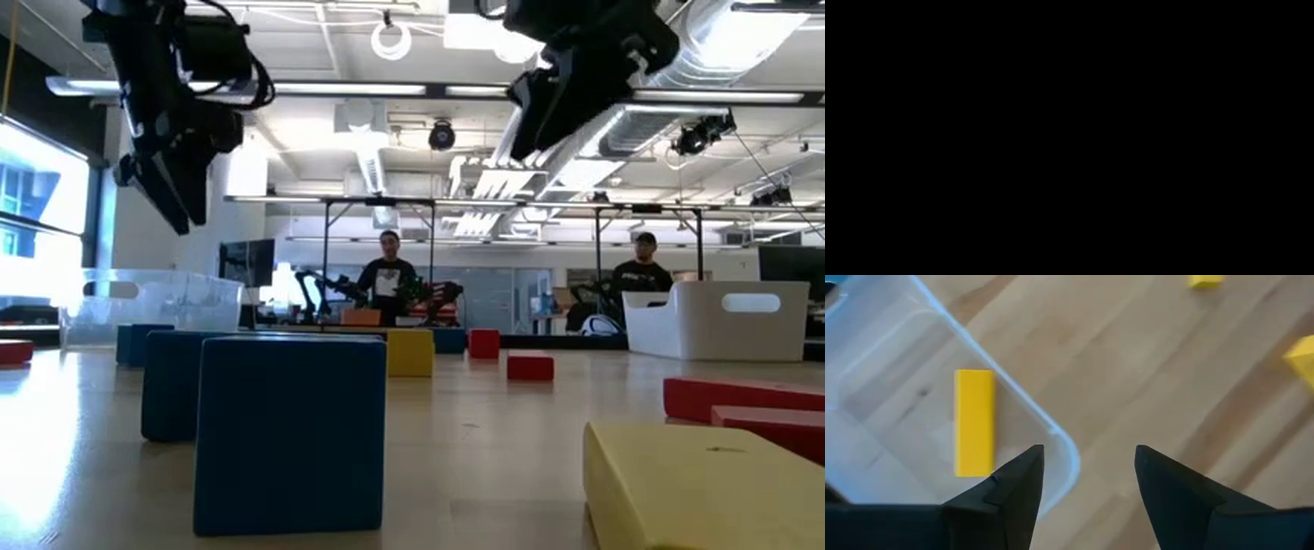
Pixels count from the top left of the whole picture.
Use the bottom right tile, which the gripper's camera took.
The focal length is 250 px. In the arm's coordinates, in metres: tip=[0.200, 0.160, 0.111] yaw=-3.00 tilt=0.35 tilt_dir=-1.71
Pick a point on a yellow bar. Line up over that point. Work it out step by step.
Yellow bar: pixel (974, 422)
Spot straight below the gripper: (1068, 433)
Gap right in the image ≈ -0.081 m
Gap up in the image ≈ 0.012 m
Image right, in the arm's axes = (cos(yaw), sin(yaw)) = (cos(-3.00), sin(-3.00)) = (-0.990, -0.141)
Image up, in the arm's axes = (-sin(yaw), cos(yaw)) = (0.141, -0.990)
Move = gap right × image right + gap up × image up = -0.081 × (-0.990, -0.141) + 0.012 × (0.141, -0.990) = (0.082, 0.000) m
Target = tip + move = (0.200, 0.160) + (0.082, 0.000) = (0.282, 0.160) m
Distance to move = √(0.082² + 0.000²) = 0.082 m
Lined up to begin with (within 0.02 m)? 0.082 ≥ 0.02, so no
